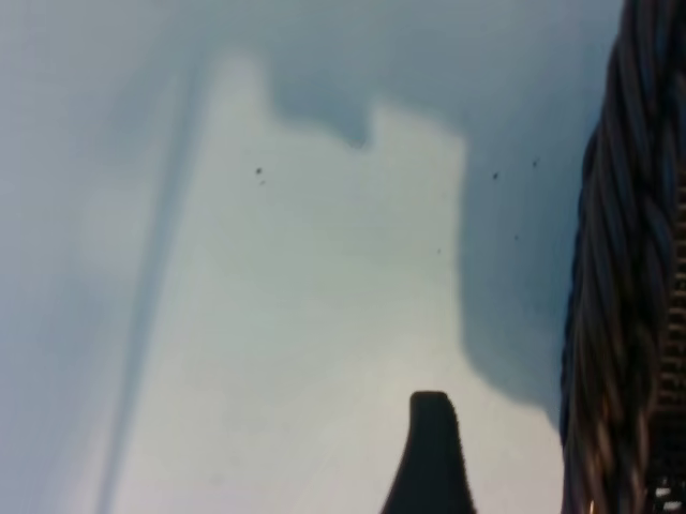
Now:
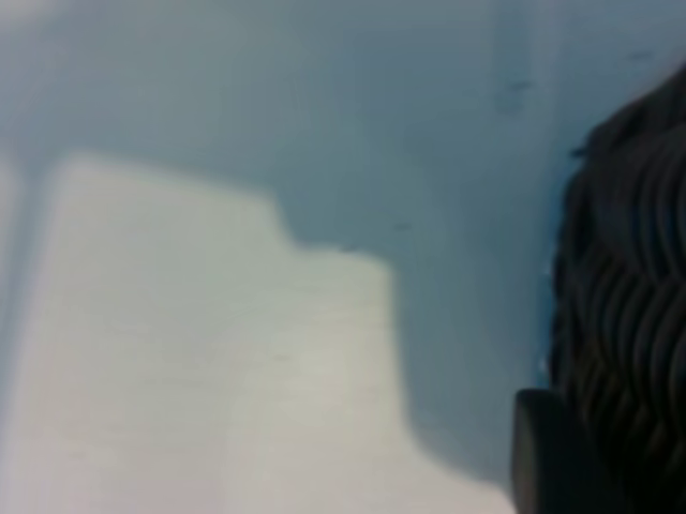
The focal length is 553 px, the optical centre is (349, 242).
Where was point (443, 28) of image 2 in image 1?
[506, 62]
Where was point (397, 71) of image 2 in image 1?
[472, 89]
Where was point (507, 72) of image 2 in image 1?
[551, 94]
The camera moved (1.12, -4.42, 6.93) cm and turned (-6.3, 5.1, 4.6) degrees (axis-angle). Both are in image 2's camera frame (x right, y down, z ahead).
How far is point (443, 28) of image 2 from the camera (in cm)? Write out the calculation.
In image 1: (506, 62)
Lens distortion: small
Without the rotation = (506, 62) rotated by (6.3, -5.1, -4.6) degrees = (442, -14)
Disparity in y = -14 - 28 = -42 px
Pixels from centre = -14 - 242 = -256 px
Depth = (focal length * move down - pixels from centre * move ahead) / disparity = (553 * (-4.42) - (-256) * 6.93) / (-42) = (-2444.26 - (-1774.08)) / (-42) = -670.18 / (-42) = 16.0 cm
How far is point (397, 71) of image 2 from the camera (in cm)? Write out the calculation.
In image 1: (472, 89)
Lens distortion: small
Without the rotation = (472, 89) rotated by (6.3, -5.1, -4.6) degrees = (410, 16)
Disparity in y = 16 - 71 = -55 px
Pixels from centre = 16 - 242 = -226 px
Depth = (focal length * move down - pixels from centre * move ahead) / disparity = (553 * (-4.42) - (-226) * 6.93) / (-55) = (-2444.26 - (-1566.18)) / (-55) = -878.08 / (-55) = 16.0 cm
